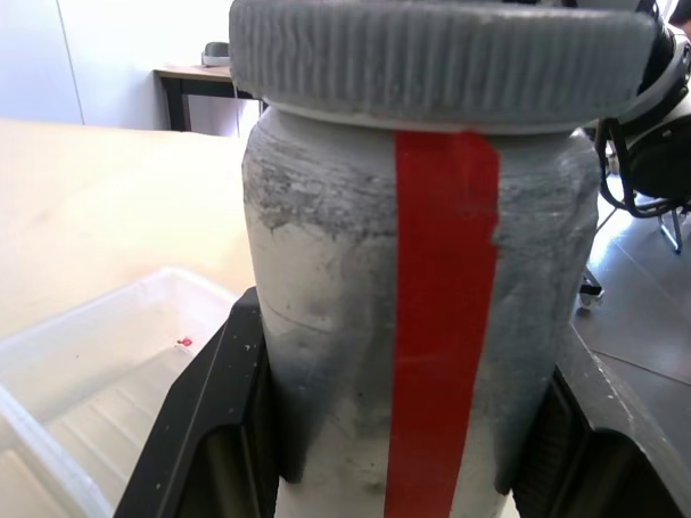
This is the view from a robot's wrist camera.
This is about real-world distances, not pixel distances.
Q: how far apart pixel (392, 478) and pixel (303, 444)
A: about 1.4 centimeters
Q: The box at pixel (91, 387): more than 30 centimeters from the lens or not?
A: no
